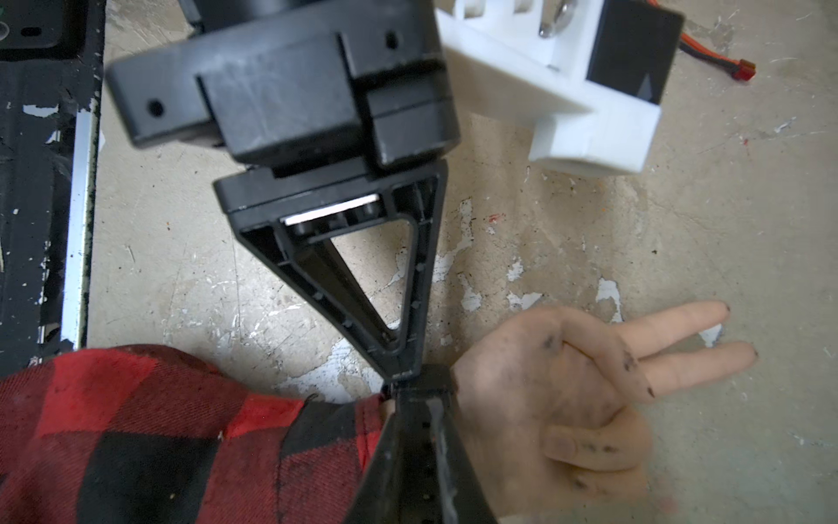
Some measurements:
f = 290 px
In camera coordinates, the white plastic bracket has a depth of eight centimetres.
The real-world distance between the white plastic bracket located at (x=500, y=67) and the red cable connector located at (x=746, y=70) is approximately twenty-nine centimetres.
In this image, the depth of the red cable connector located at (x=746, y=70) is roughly twenty-three centimetres.
